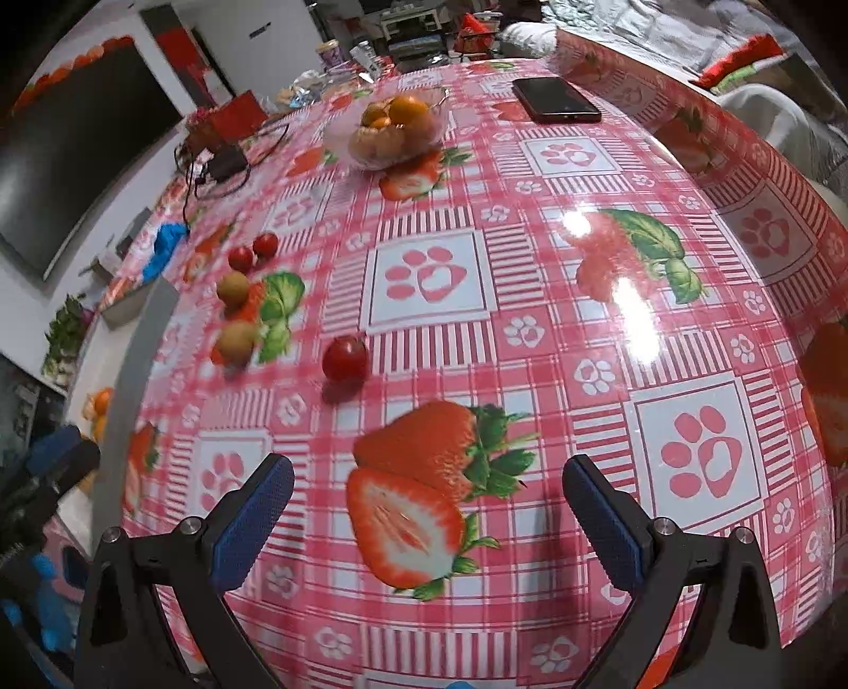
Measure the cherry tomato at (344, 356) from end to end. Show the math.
True span ≈ 2.1 cm
Endpoints: (342, 336), (347, 379)
Span in the image = √((347 − 342)² + (379 − 336)²) = 43 px
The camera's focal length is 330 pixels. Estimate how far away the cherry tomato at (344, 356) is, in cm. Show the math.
Distance = focal length × true span ÷ span in the image = 330 × 2.1 ÷ 43 = 16.1 cm
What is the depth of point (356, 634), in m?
0.11
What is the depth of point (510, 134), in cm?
24.6
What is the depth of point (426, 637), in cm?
10.0
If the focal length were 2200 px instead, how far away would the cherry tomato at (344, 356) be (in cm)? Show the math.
Distance = focal length × true span ÷ span in the image = 2200 × 2.1 ÷ 43 = 107.4 cm
